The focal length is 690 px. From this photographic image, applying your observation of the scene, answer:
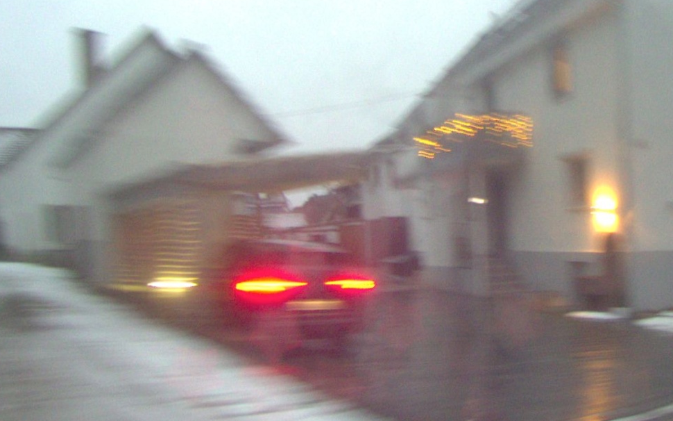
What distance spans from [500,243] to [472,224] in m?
0.95

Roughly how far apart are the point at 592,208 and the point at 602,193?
0.47 meters

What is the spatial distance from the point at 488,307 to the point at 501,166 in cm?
514

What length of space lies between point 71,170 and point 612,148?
11.3 meters

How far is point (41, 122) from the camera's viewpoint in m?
20.5

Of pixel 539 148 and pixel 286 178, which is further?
pixel 539 148

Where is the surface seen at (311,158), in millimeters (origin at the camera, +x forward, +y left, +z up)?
(10233, 333, 730)

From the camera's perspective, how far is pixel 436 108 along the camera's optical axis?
1887cm

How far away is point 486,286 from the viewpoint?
54.8 ft

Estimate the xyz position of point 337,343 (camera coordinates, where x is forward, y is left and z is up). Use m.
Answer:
(10.15, -0.04, -1.89)

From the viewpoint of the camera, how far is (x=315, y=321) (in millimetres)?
9377

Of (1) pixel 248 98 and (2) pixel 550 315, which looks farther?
(1) pixel 248 98

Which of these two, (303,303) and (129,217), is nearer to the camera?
(303,303)

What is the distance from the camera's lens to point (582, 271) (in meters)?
14.3

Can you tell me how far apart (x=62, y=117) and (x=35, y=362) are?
14740 mm

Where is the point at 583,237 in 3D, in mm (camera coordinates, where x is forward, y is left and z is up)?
(14276, -5314, -538)

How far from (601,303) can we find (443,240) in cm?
642

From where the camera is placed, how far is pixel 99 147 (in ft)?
42.7

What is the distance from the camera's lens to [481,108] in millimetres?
16343

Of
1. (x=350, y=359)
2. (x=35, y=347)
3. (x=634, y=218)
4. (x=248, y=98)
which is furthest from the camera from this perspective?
(x=248, y=98)

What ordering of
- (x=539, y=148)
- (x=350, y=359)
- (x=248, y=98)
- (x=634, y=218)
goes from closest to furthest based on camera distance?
(x=350, y=359) < (x=634, y=218) < (x=248, y=98) < (x=539, y=148)

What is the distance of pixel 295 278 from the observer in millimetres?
9377

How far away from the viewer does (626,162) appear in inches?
490
